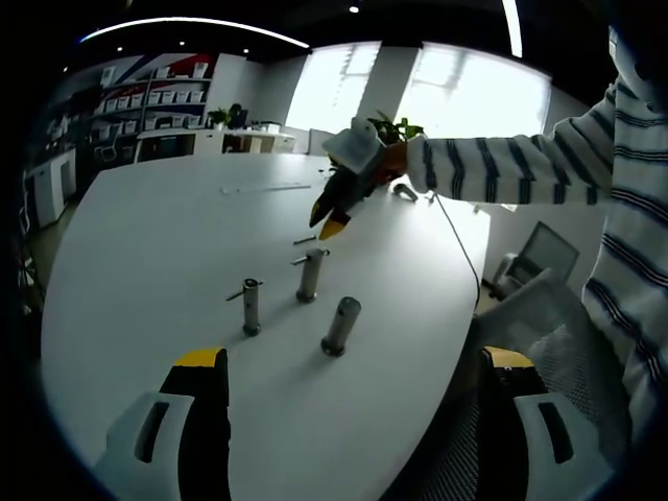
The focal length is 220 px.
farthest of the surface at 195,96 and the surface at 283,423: The surface at 195,96.
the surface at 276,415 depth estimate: 14 cm.
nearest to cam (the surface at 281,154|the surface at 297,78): The surface at 281,154.
